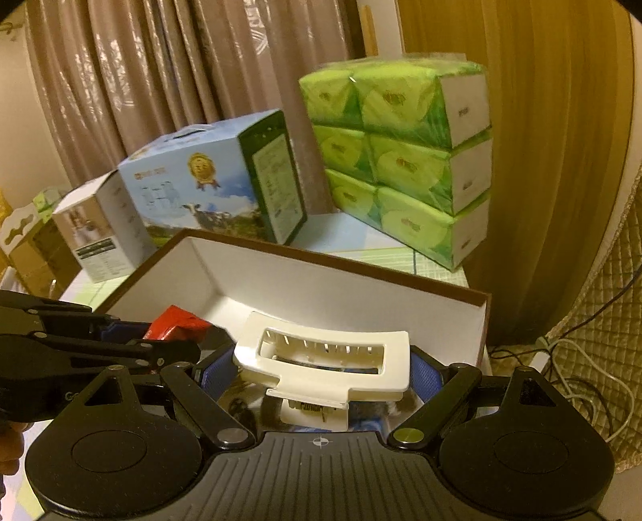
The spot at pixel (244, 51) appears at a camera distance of 94.2cm.
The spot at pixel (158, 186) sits 40.5cm from the camera.
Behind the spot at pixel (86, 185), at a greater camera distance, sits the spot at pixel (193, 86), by 58.2cm.
